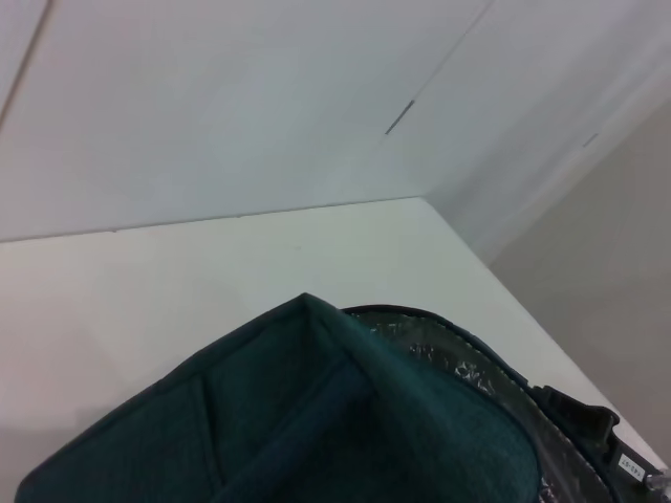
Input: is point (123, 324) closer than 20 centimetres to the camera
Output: No
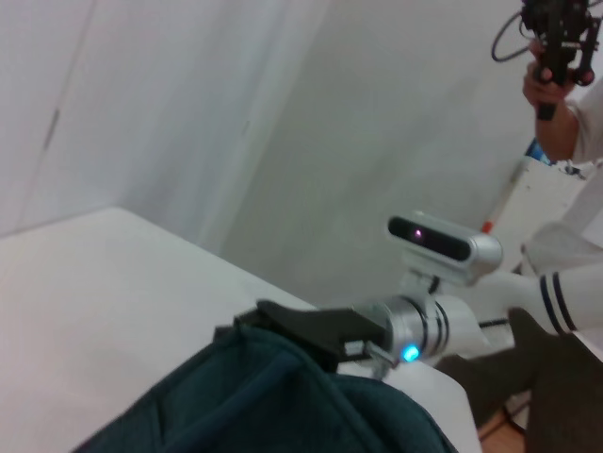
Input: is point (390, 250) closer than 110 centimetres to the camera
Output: No
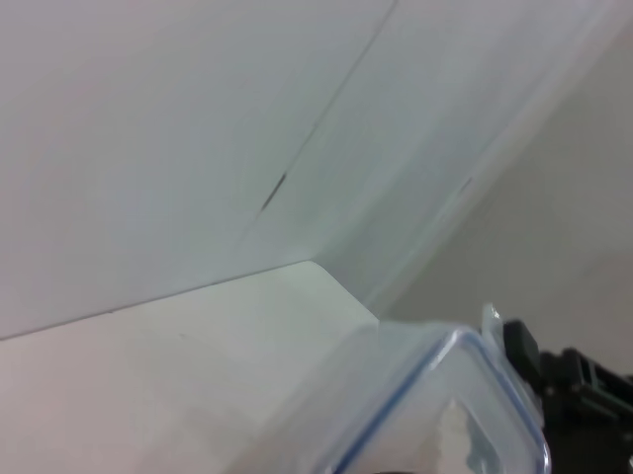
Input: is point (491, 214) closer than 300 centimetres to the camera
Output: Yes
